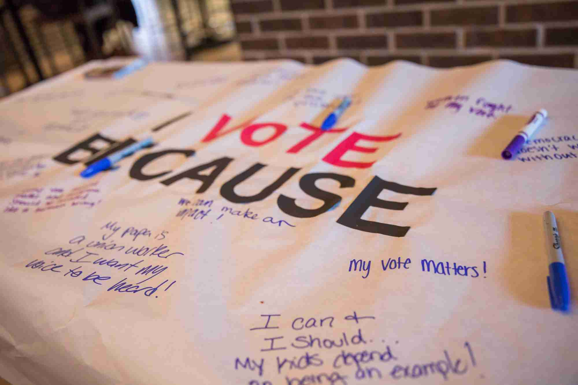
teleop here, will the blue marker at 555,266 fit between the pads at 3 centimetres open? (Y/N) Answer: Y
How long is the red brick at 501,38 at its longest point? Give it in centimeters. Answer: 16.3
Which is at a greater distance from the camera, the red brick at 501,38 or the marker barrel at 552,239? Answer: red brick
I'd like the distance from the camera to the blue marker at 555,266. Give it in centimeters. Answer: 61.1
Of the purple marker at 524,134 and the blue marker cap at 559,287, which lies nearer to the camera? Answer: blue marker cap
